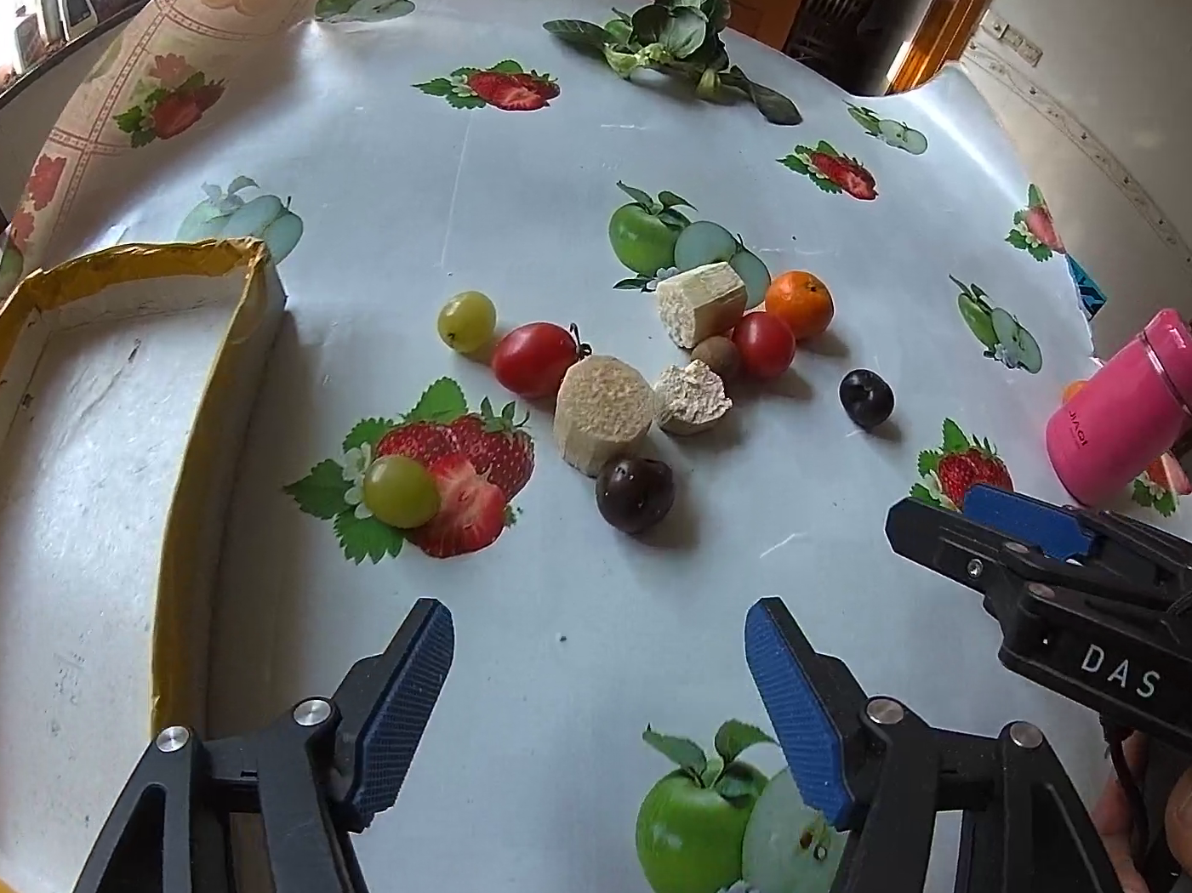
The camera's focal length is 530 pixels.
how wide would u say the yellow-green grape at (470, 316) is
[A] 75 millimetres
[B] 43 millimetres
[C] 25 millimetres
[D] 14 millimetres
C
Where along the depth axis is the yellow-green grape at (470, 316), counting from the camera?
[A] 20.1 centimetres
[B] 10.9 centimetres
A
